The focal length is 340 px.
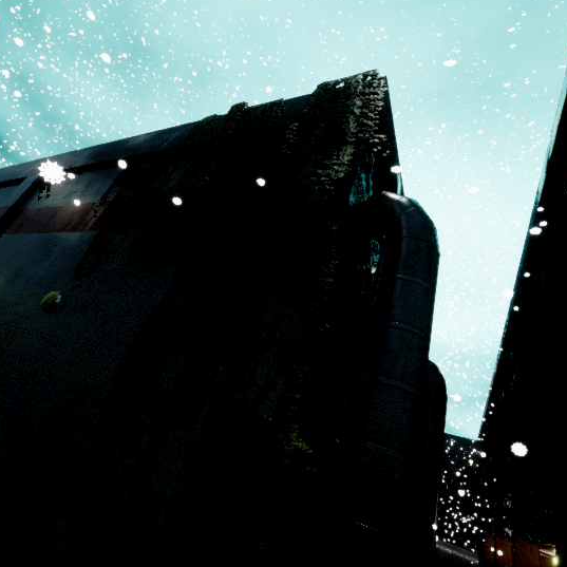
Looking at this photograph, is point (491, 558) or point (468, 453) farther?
point (468, 453)

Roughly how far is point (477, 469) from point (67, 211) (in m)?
32.5

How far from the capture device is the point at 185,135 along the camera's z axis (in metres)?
8.30

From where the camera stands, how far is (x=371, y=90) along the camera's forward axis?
6059mm

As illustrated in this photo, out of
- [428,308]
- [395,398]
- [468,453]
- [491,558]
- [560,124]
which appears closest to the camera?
[395,398]

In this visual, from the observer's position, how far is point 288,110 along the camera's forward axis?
6.98 metres

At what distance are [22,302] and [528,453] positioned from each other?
22044 millimetres

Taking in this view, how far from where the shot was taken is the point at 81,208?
345 inches

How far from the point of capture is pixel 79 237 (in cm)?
790

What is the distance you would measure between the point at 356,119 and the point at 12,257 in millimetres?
9164

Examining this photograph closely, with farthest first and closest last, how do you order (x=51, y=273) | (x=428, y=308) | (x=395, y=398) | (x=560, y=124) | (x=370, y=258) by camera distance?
1. (x=560, y=124)
2. (x=51, y=273)
3. (x=370, y=258)
4. (x=428, y=308)
5. (x=395, y=398)

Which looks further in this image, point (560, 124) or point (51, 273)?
point (560, 124)

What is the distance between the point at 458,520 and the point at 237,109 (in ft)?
183

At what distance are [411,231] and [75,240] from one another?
741cm

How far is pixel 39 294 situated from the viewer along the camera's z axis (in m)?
7.14

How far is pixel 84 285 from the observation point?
6640 mm

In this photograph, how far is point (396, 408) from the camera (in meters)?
4.33

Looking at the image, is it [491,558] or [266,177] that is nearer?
[266,177]

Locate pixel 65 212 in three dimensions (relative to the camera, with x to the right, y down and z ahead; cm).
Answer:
(-589, -192, 903)

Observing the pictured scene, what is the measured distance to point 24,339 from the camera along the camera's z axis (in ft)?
21.0

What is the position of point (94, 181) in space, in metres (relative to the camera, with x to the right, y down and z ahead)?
(-5.38, -2.93, 9.50)

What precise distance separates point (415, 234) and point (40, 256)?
8.51 m

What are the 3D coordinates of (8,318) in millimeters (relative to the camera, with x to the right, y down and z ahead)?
(-5818, 736, 7064)
